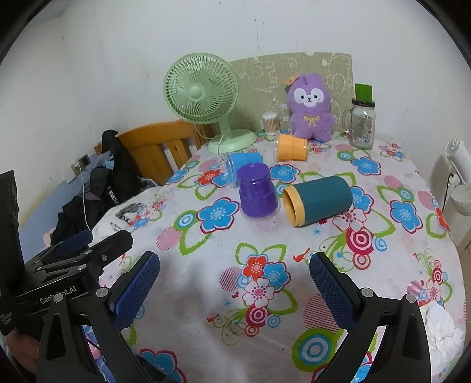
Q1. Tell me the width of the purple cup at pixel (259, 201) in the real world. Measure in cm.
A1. roughly 5.6 cm

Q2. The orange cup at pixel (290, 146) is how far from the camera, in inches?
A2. roughly 15.7 in

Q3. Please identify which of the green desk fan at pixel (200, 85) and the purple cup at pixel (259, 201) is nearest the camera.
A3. the purple cup

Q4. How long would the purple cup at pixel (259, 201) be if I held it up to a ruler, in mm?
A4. roughly 92 mm

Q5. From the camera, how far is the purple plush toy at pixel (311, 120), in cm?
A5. roughly 45.5 cm

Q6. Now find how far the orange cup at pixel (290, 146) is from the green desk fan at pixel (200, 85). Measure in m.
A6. roughly 0.275 m

